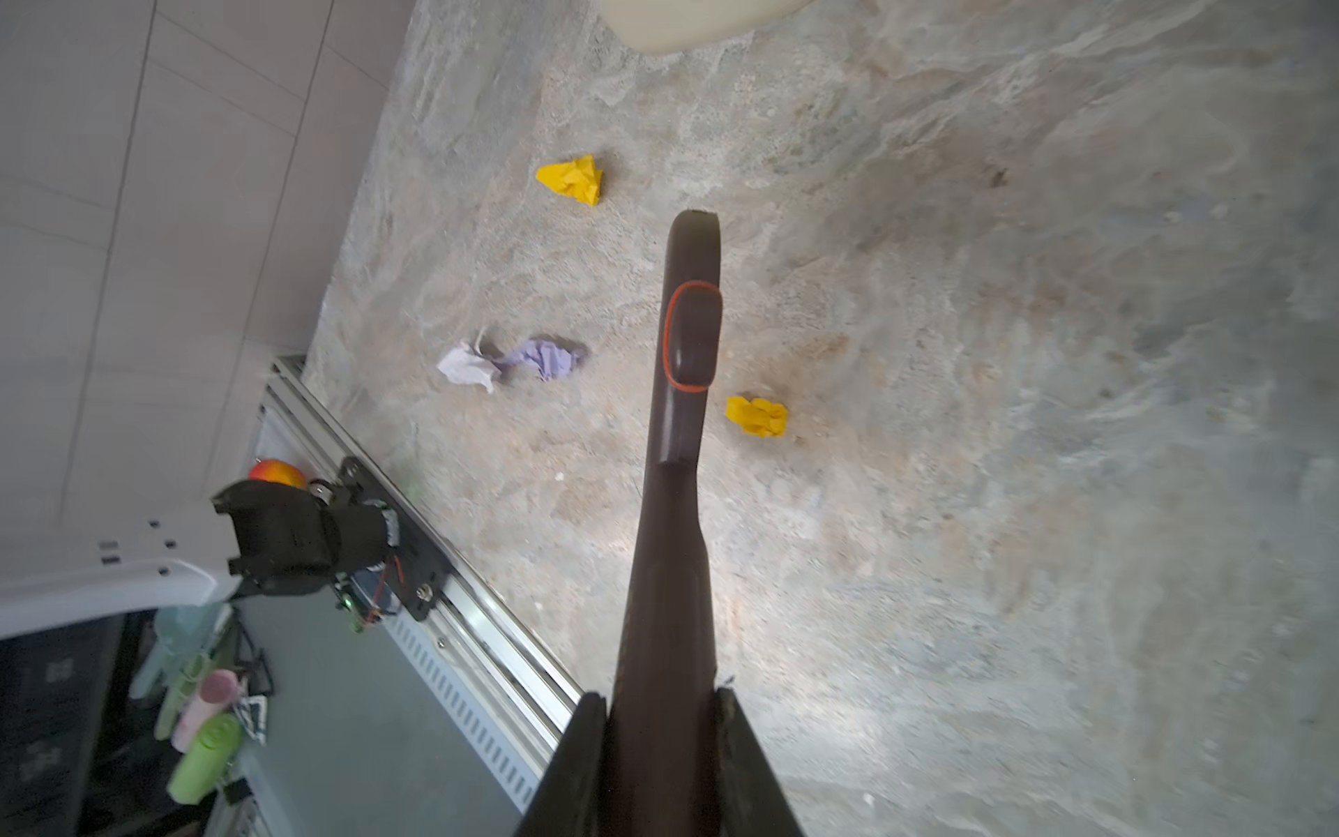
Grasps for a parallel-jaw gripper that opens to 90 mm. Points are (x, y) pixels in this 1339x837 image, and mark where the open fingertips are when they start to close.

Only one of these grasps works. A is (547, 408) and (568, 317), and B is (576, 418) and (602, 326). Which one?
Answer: A

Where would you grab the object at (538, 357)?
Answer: [[542, 390], [553, 331]]

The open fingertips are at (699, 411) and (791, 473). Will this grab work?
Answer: No

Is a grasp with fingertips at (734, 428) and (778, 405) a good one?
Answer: No

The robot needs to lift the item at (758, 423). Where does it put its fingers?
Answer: [[747, 448], [764, 383]]

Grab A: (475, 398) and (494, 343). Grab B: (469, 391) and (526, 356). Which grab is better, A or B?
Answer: A

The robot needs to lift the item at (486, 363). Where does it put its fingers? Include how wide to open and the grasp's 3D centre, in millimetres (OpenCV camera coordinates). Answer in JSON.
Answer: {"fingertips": [[474, 396], [484, 335]], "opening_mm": 55, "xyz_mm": [-159, -77, 448]}

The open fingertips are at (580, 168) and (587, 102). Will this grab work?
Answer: No

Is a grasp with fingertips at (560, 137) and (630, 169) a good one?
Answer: No

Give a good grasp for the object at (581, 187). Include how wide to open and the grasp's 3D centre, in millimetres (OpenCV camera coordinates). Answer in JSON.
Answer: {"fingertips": [[540, 200], [620, 169]], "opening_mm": 81, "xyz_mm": [-56, -209, 392]}

